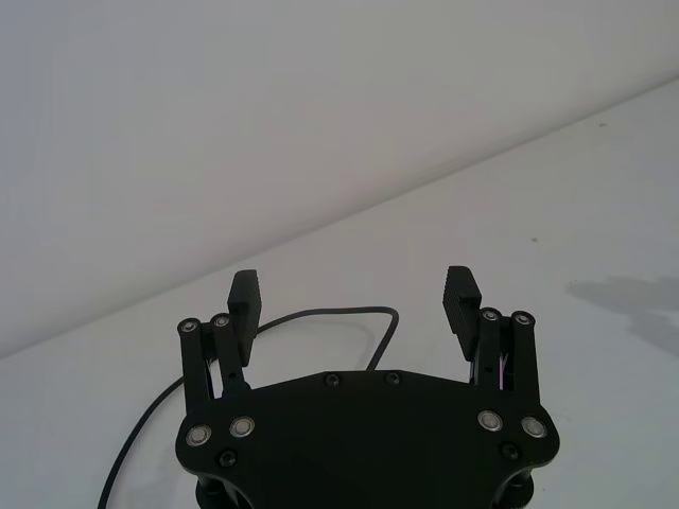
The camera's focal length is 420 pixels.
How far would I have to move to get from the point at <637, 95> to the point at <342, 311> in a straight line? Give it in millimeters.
roughly 658 mm
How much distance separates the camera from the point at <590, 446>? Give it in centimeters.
roughly 26.2 cm
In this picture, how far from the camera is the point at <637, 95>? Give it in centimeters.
roughly 70.2 cm
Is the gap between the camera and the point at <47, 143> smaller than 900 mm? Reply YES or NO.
YES
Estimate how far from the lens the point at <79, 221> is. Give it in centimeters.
roughly 42.9 cm
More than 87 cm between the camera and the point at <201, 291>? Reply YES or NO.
NO
